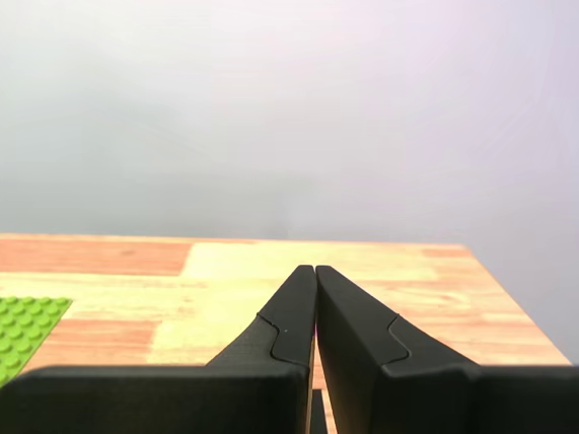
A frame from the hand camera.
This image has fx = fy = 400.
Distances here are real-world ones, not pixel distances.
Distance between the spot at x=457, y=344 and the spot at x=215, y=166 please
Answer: approx. 788 mm
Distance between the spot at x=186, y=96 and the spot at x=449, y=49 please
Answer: approx. 632 mm
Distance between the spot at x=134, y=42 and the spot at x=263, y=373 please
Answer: approx. 1026 mm
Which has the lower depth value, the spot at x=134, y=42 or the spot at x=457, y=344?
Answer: the spot at x=457, y=344
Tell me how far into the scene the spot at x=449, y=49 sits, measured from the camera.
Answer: approx. 925 mm
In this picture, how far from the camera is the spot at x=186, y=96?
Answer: approx. 957 mm
